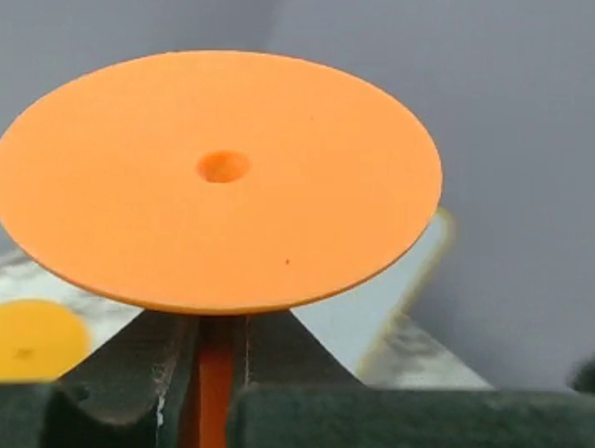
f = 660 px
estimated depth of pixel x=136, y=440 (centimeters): 5.2
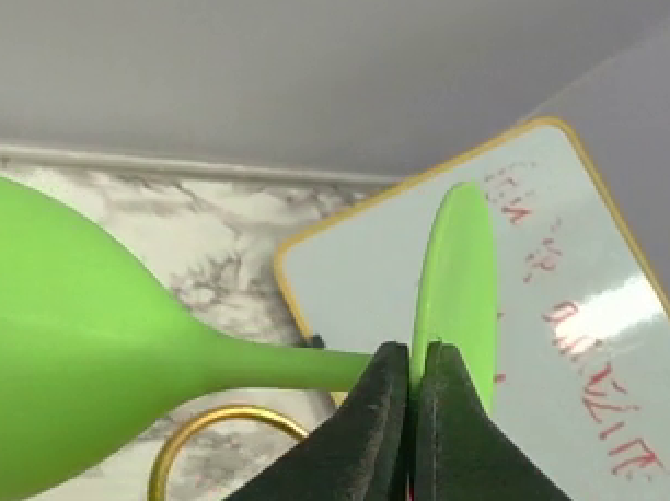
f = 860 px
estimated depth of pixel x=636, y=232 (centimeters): 85.1
